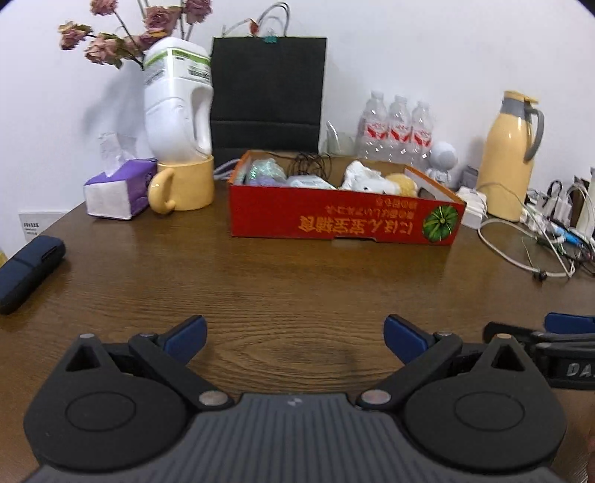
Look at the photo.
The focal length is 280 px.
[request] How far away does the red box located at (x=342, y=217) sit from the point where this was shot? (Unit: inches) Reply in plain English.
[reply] The camera is separated from the red box located at (x=342, y=217) by 13 in.
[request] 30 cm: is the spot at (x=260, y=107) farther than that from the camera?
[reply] Yes
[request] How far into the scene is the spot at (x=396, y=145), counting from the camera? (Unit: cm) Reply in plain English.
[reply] The estimated depth of the spot at (x=396, y=145) from the camera is 63 cm.
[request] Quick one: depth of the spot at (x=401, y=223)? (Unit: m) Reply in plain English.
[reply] The z-distance from the camera to the spot at (x=401, y=223) is 0.35 m.
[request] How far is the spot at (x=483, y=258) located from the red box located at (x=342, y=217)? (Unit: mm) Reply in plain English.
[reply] The distance of the spot at (x=483, y=258) from the red box located at (x=342, y=217) is about 233 mm.
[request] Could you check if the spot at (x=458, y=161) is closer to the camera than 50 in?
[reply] Yes
